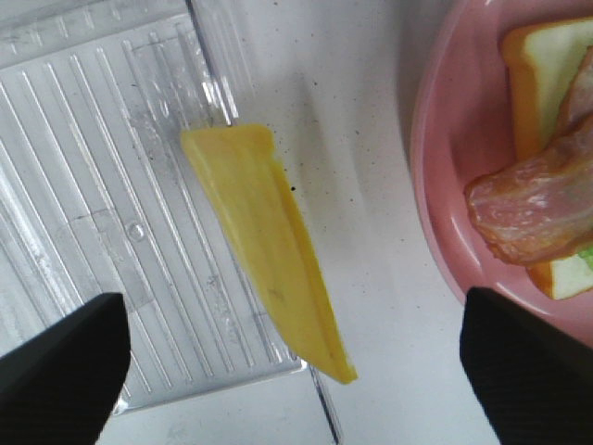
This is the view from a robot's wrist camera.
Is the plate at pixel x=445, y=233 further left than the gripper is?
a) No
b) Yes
a)

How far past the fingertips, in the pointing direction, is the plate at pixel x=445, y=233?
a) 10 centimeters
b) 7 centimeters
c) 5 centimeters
b)

